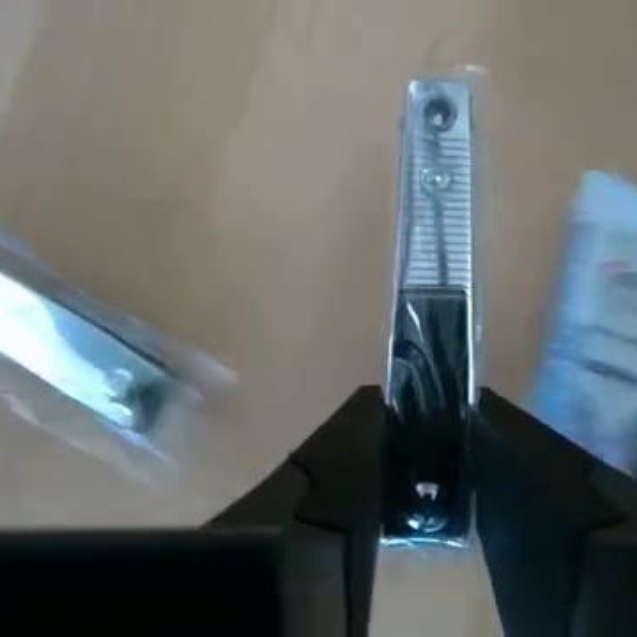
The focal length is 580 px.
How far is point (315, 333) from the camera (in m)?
0.13
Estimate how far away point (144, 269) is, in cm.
12.8
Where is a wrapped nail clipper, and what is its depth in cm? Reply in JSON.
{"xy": [434, 211], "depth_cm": 10.4}
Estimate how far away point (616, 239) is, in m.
0.14
